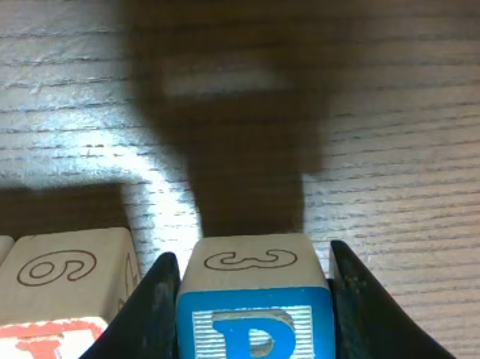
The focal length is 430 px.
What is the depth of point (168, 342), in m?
0.081
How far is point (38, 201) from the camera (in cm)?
10.8
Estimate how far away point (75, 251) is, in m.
0.104
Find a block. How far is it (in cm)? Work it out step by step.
Position in the image: (253, 303)
Opposite edges: (178, 301), (330, 301)
Apparent size = 330 - 178 = 152 px
Actual size ≈ 3.0 cm
Distance = focal length · actual size / apparent size = 430 · 3.0 / 152 = 8.5 cm
